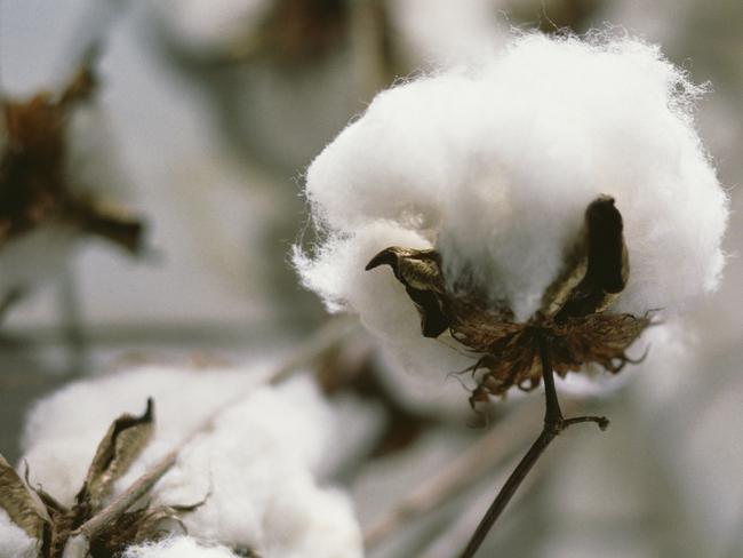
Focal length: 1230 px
Question: Work out how far the surface at (597, 105) is from the camera's viewpoint.
A) 37.0 centimetres
B) 61.0 centimetres
C) 22.4 centimetres
Answer: C

Question: Camera-to-brown dried calyx at pixel (551, 321) range?
A) 85.7 centimetres
B) 44.8 centimetres
C) 163.8 centimetres
D) 23.5 centimetres
Answer: D

Question: please estimate depth for the surface at (688, 254)
A) 23.5 centimetres
B) 16.0 centimetres
Answer: A

Question: distance camera the surface at (373, 299)
A) 13.4 centimetres
B) 44.8 centimetres
C) 7.4 centimetres
D) 24.5 centimetres
Answer: D

Question: Tell me how far into the scene the surface at (132, 454) sits, measured from the camera.
A) 13.3 centimetres
B) 6.7 centimetres
C) 26.3 centimetres
D) 3.4 centimetres
Answer: C

